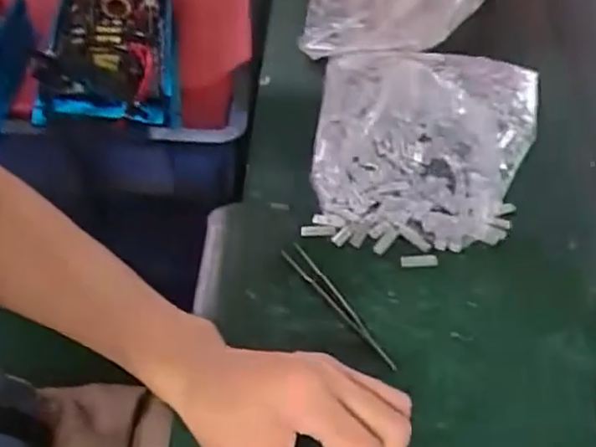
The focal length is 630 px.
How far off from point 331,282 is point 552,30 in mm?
818

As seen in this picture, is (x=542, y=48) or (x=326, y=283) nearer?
(x=326, y=283)

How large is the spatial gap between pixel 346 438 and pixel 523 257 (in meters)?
0.222

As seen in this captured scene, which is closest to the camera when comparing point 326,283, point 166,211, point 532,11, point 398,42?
point 326,283

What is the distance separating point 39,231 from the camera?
382mm

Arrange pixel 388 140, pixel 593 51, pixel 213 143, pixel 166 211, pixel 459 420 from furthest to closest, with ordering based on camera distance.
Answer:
pixel 593 51 → pixel 166 211 → pixel 213 143 → pixel 388 140 → pixel 459 420

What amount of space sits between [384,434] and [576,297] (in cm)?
19.9

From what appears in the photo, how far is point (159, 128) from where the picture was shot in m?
0.713

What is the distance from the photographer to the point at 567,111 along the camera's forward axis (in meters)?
1.247

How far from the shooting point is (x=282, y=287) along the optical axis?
1.433 ft

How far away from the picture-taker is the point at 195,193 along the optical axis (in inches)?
30.61

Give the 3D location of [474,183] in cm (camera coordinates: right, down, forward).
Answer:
(13.6, -3.1, 48.8)

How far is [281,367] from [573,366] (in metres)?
0.198

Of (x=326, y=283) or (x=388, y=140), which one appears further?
(x=388, y=140)

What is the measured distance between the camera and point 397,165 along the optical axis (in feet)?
1.687

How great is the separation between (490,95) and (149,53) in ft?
1.286

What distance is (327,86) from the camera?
1.790ft

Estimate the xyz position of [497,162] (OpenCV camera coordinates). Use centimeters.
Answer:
(16.4, -5.0, 51.8)

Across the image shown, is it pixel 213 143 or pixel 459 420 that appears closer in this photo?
pixel 459 420

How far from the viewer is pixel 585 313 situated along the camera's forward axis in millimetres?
428

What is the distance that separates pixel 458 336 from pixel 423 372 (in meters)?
0.038

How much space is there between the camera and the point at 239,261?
46.6 cm

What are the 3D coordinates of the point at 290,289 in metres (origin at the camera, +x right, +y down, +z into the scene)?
(-0.005, 0.046, 0.441)
